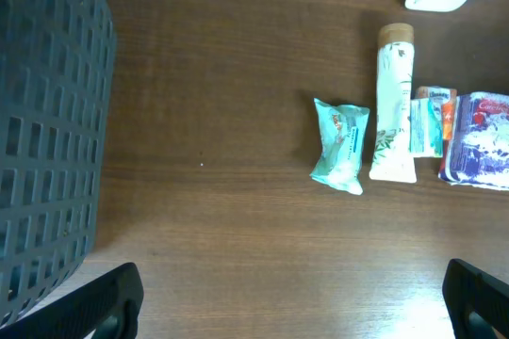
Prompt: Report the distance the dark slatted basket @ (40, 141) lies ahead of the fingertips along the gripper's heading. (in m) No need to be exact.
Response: 0.15 m.

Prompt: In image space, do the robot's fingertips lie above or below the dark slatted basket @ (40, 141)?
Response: Below.

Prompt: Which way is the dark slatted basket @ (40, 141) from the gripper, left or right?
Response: Left.

